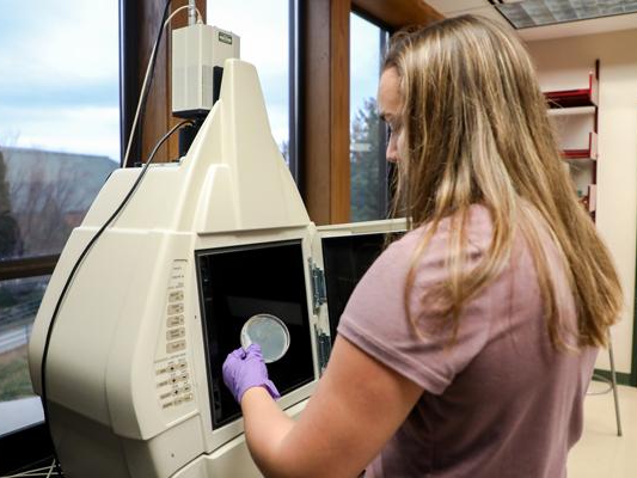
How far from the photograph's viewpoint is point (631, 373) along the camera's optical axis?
12.7 feet

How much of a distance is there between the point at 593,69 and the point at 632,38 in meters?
0.30

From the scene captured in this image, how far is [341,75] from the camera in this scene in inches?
87.6

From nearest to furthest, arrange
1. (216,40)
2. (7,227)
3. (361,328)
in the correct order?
(361,328), (216,40), (7,227)

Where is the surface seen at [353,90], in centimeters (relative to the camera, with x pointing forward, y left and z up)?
(265, -17, 71)

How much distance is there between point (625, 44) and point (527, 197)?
378cm

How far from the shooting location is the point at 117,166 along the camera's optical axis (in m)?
1.54

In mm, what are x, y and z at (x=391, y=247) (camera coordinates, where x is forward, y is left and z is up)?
(669, -88, -11)

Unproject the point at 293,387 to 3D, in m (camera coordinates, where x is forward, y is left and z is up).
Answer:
(1.06, 0.05, -0.29)

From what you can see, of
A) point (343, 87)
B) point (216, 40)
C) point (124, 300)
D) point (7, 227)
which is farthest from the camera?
point (343, 87)

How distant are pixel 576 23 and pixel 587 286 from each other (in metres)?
3.47

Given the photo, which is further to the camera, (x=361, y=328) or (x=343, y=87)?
(x=343, y=87)

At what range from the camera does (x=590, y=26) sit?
3.66 metres

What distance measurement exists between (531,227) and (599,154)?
3712 mm

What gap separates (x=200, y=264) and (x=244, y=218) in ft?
0.42

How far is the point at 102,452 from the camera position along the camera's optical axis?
0.89 m

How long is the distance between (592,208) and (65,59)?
349cm

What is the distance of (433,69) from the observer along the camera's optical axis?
731 millimetres

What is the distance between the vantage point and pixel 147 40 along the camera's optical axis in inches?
58.3

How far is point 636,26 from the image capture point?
12.0ft

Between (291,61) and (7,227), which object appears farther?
(291,61)

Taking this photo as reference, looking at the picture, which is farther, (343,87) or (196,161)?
(343,87)

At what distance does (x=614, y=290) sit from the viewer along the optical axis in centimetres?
76
